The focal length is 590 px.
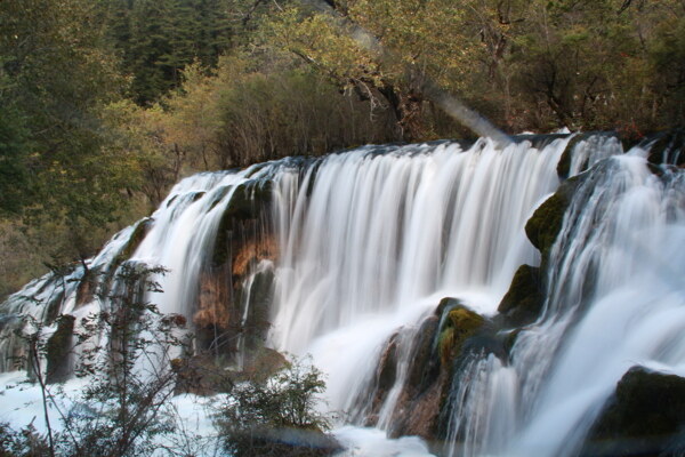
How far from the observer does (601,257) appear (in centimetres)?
796

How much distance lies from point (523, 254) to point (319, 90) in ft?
45.4

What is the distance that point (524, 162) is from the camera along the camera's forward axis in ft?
37.6

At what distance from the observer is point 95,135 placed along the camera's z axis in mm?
15023

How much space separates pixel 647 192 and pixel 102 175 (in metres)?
12.6

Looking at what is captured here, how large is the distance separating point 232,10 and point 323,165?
31762 millimetres

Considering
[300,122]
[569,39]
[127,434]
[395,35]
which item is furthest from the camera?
[300,122]

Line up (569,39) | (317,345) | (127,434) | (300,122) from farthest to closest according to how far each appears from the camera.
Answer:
1. (300,122)
2. (569,39)
3. (317,345)
4. (127,434)

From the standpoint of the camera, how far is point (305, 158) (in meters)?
17.1

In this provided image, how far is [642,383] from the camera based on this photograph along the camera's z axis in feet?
18.8

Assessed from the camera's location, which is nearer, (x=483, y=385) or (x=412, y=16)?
(x=483, y=385)

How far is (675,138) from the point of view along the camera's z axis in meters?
9.66

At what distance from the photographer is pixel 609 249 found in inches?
315

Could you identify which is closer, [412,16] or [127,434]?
[127,434]

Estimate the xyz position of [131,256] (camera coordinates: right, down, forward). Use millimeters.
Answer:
(-6545, 869, 18203)

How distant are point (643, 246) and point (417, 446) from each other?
4.10 meters

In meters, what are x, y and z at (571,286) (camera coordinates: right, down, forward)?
(3.13, 0.79, 8.02)

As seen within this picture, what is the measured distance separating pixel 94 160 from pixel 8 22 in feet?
11.8

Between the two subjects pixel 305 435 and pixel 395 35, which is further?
pixel 395 35

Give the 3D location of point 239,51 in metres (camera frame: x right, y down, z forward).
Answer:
(-4.97, -8.48, 28.17)

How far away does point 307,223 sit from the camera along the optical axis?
15281mm

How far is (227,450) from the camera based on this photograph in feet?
22.0

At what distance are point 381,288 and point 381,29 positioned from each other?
9.02 meters
